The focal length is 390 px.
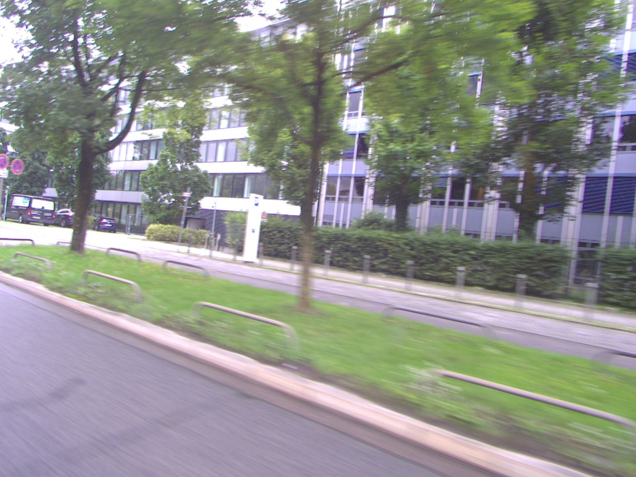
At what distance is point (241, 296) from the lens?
27.2ft

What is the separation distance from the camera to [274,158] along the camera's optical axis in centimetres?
2043

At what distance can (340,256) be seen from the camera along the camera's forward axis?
19.4 metres

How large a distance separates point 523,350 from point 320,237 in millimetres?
14339

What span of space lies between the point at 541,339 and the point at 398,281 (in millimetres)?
9646

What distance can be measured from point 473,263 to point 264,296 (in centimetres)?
1049

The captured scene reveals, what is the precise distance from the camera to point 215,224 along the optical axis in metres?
34.0

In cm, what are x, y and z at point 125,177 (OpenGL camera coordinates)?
(-2151, 658, -4418)

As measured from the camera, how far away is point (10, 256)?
408 inches

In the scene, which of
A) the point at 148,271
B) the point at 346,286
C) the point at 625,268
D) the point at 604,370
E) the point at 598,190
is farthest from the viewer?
the point at 598,190

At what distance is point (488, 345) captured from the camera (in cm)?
603

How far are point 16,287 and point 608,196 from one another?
2499cm

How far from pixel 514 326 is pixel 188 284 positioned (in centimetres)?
722

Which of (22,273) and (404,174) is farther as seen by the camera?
(404,174)

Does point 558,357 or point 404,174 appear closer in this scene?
point 558,357

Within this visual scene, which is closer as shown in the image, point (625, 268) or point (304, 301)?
point (304, 301)

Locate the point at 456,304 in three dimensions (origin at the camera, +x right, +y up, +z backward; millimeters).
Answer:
(3718, -1696, -10462)

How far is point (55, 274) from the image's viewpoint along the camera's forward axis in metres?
8.17

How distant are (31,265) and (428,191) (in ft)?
58.8

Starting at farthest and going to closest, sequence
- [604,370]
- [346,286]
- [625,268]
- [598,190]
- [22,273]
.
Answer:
[598,190], [625,268], [346,286], [22,273], [604,370]

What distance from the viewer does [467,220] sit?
24572 millimetres

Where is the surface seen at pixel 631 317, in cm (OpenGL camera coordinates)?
(962, -234, -1197)

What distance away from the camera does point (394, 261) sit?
18.0m
